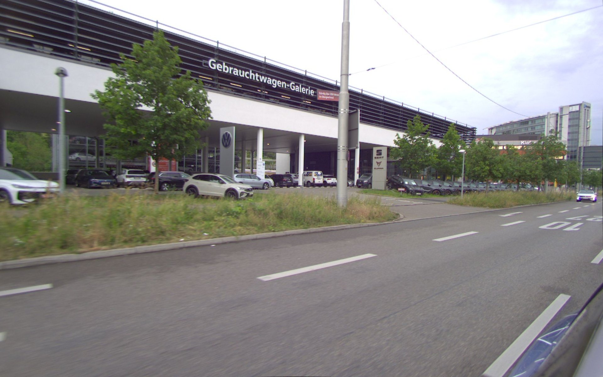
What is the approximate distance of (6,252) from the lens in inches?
229

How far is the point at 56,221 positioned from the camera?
22.9 feet

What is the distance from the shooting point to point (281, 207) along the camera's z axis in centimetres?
1044

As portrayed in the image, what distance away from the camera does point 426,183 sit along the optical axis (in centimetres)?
3297

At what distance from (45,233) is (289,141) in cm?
4072

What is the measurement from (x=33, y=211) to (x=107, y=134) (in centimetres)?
959

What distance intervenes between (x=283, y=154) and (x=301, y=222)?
2435 inches

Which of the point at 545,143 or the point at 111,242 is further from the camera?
the point at 545,143

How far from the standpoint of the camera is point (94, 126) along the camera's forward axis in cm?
3497

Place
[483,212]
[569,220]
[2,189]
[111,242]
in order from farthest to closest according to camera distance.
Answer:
1. [483,212]
2. [569,220]
3. [2,189]
4. [111,242]

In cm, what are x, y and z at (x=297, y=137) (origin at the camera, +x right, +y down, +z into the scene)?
(2, -601, 4136)

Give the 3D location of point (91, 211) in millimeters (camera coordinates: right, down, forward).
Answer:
(-5579, 686, 8462)

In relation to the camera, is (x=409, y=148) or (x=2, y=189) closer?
(x=2, y=189)

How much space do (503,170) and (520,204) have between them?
3670 millimetres

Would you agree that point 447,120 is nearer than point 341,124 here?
No

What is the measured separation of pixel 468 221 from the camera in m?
14.0

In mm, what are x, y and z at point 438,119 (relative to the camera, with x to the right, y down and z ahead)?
(27405, -12151, 60351)

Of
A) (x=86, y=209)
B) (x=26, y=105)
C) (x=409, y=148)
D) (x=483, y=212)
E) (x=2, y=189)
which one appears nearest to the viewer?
(x=86, y=209)

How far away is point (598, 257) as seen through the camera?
6.85 meters

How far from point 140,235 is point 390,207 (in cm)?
1400

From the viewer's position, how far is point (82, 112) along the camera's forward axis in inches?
1049

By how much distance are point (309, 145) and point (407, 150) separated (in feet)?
60.0

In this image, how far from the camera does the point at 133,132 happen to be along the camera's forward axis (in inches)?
622
